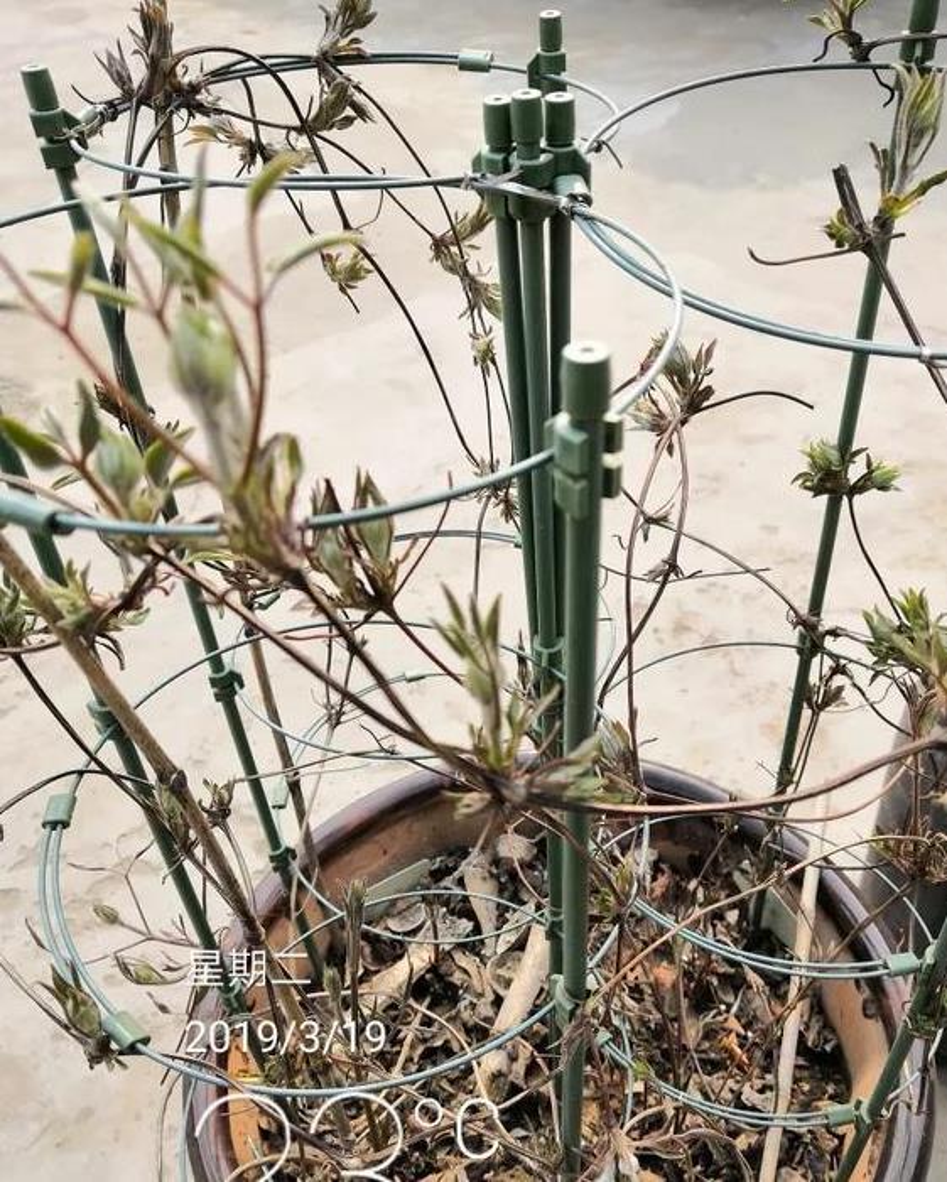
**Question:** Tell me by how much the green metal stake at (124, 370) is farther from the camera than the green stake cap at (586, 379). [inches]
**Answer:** 8.9 in

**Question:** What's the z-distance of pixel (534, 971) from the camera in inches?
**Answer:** 36.7 in

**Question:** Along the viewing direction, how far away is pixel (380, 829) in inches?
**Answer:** 36.9 in

